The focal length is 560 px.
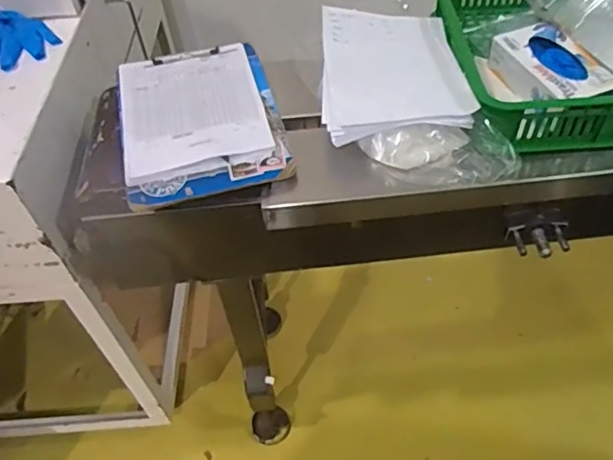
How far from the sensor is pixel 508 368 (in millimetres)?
1591

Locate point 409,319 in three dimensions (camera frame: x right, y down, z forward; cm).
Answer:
(31.4, 27.2, 168.7)

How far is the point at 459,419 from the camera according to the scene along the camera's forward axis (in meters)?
1.50

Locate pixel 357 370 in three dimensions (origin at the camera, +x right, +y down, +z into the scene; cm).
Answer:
(14.8, 40.1, 160.4)

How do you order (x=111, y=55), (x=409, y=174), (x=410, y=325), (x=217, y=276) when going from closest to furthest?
1. (x=409, y=174)
2. (x=217, y=276)
3. (x=111, y=55)
4. (x=410, y=325)

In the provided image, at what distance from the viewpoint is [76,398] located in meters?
1.59

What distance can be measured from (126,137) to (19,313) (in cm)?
120.6

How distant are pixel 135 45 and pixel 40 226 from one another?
58.4 cm

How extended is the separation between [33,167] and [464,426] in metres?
1.21

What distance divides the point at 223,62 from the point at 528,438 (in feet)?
3.92

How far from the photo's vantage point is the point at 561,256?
1720 millimetres

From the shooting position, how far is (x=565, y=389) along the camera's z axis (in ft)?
4.99

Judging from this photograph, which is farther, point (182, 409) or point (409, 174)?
point (182, 409)

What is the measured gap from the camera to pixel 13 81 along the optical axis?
910 mm

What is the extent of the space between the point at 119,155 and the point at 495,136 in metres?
0.55

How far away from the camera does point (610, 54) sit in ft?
2.89

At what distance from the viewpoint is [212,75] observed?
936mm

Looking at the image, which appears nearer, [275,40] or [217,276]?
[217,276]

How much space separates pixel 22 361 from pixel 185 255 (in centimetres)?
96.5

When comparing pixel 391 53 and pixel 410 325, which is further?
pixel 410 325

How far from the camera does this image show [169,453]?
57.53 inches

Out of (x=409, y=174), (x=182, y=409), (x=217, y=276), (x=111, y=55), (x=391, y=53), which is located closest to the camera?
(x=409, y=174)

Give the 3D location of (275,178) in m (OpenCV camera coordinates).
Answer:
(-0.043, -0.075, 0.819)
